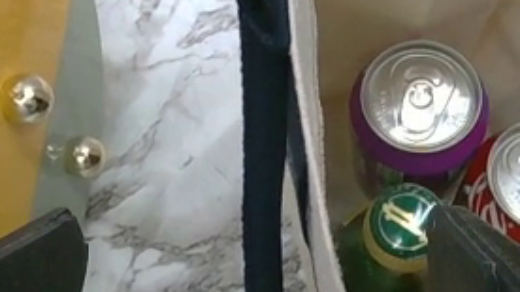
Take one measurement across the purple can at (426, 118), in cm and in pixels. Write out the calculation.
Physical size ~ 6.1 cm
Edges: (351, 115), (486, 122)
Size in the image = sqrt((486 - 351)**2 + (122 - 115)**2) = 135 px
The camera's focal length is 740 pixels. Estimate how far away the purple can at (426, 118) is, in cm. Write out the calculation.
Depth = focal length * physical size / size in the image = 740 * 6.1 / 135 = 33.4 cm
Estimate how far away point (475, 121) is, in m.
0.327
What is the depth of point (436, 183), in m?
0.342
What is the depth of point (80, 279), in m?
0.146
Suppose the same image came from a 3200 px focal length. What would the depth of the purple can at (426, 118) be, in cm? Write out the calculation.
Depth = focal length * physical size / size in the image = 3200 * 6.1 / 135 = 144.6 cm
